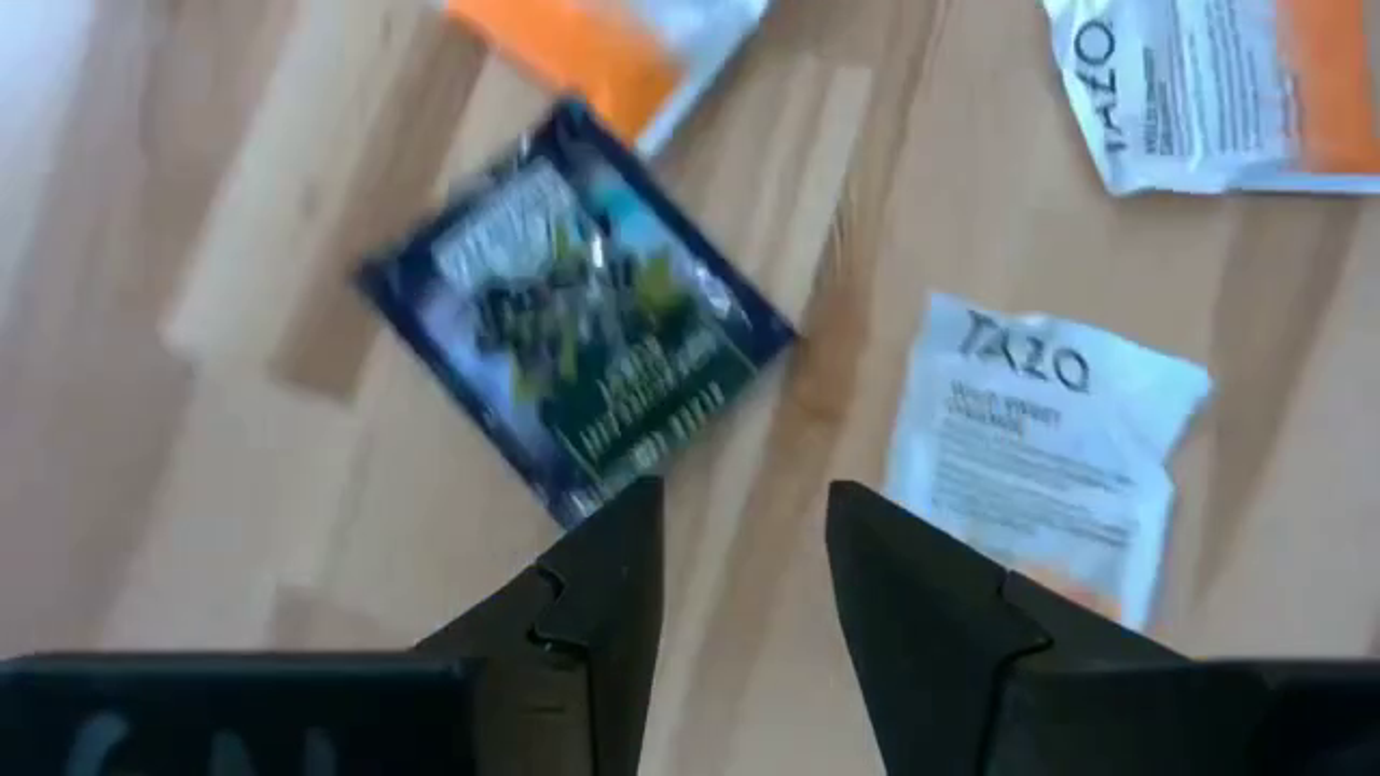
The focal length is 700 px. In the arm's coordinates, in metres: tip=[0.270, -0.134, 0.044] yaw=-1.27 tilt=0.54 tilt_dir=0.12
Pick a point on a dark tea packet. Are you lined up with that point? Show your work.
Dark tea packet: at (576, 307)
Spot straight below the gripper: (722, 517)
Gap right in the image: about -0.032 m
Gap up in the image: about 0.045 m
Image right, in the arm's axes = (cos(yaw), sin(yaw)) = (cos(-1.27), sin(-1.27)) = (0.296, -0.955)
Image up, in the arm's axes = (-sin(yaw), cos(yaw)) = (0.955, 0.296)
Move = gap right * image right + gap up * image up = -0.032 * (0.296, -0.955) + 0.045 * (0.955, 0.296) = (0.034, 0.044) m
New position = tip + move = (0.270, -0.134) + (0.034, 0.044) = (0.304, -0.090) m
Length of the move = sqrt(0.034^2 + 0.044^2) = 0.056 m
Lined up (within 0.02 m)? 0.056 >= 0.02, so no
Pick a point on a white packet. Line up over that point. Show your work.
White packet: at (1053, 440)
Spot straight below the gripper: (722, 517)
Gap right in the image: about 0.073 m
Gap up in the image: about 0.016 m
Image right, in the arm's axes = (cos(yaw), sin(yaw)) = (cos(-1.27), sin(-1.27)) = (0.296, -0.955)
Image up, in the arm's axes = (-sin(yaw), cos(yaw)) = (0.955, 0.296)
Move = gap right * image right + gap up * image up = 0.073 * (0.296, -0.955) + 0.016 * (0.955, 0.296) = (0.037, -0.065) m
New position = tip + move = (0.270, -0.134) + (0.037, -0.065) = (0.307, -0.199) m
Length of the move = sqrt(0.037^2 + (-0.065)^2) = 0.075 m
Lined up to begin with (within 0.02 m)? 0.075 >= 0.02, so no
